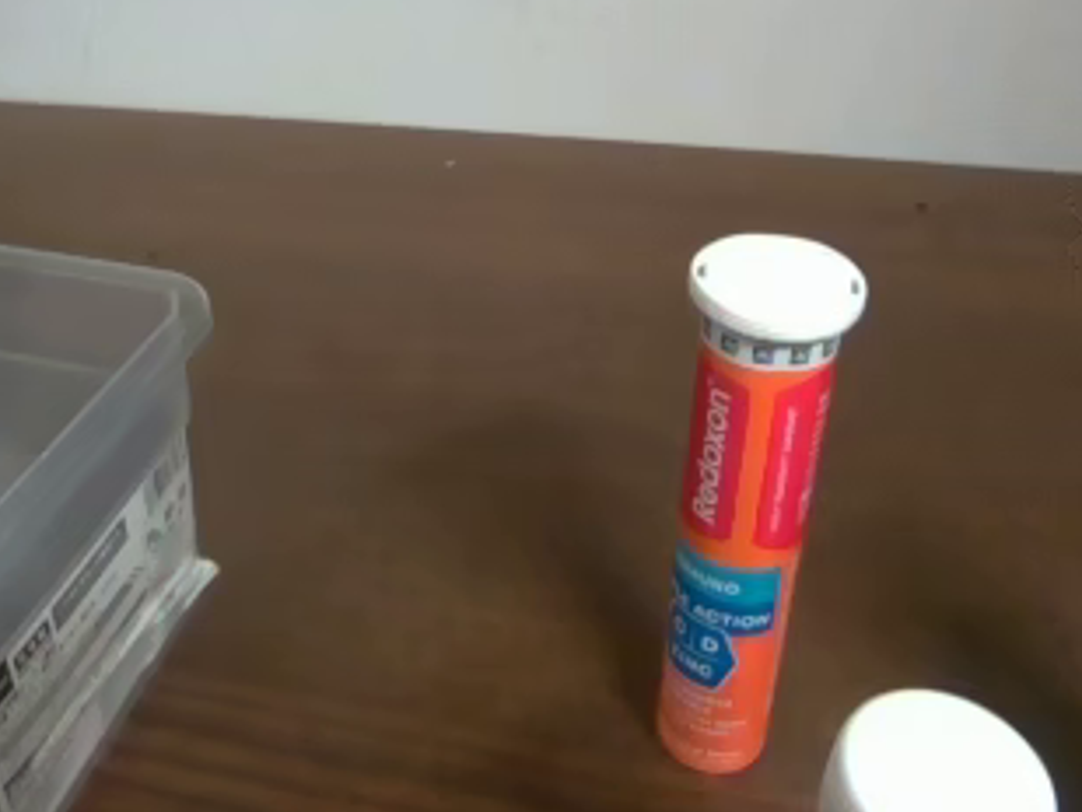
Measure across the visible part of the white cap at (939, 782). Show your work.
Physical size ≈ 3.0 cm
Opposite edges: (824, 782), (1052, 782)
Apparent size = 1052 - 824 = 228 px
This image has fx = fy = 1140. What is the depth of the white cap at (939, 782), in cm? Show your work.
Depth = focal length × physical size / apparent size = 1140 × 3.0 / 228 = 15.0 cm
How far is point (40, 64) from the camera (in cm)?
65.1
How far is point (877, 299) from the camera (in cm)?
47.5
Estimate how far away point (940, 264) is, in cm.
50.2
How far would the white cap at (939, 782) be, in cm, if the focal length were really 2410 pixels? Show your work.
Depth = focal length × physical size / apparent size = 2410 × 3.0 / 228 = 31.7 cm
